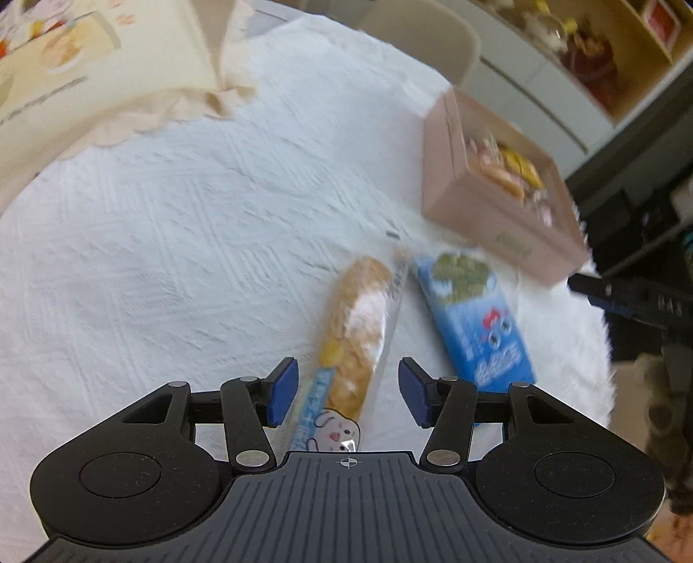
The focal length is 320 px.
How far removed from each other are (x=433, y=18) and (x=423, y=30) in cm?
5.6

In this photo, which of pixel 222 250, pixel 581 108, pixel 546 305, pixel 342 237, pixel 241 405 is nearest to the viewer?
pixel 241 405

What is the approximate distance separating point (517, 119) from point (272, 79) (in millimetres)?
1177

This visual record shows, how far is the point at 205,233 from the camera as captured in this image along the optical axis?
201 millimetres

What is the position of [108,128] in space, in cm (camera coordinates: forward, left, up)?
(19.3, 20.1, 13.2)

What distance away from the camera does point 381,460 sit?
0.199ft

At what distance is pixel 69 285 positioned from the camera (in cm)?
14.6

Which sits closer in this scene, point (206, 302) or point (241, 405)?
point (241, 405)

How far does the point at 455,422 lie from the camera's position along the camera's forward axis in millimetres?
74

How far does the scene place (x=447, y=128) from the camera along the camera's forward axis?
0.999 ft

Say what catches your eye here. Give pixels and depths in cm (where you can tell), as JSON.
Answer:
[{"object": "blue snack packet", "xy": [477, 321], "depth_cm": 23.6}, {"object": "long wrapped bread stick", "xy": [355, 334], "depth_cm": 18.0}, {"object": "pink box", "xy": [490, 204], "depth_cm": 26.4}, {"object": "white tablecloth", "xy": [173, 243], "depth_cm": 18.7}, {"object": "cream gift bag", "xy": [87, 74]}]

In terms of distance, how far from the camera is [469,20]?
82.6 cm

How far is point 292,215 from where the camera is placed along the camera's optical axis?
235 mm

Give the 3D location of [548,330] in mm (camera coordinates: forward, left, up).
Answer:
(301, -216, -48)

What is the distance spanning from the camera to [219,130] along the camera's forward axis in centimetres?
24.4

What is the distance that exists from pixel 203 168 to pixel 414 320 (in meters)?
0.198

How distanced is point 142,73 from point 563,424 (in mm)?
345

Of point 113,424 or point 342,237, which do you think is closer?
point 113,424
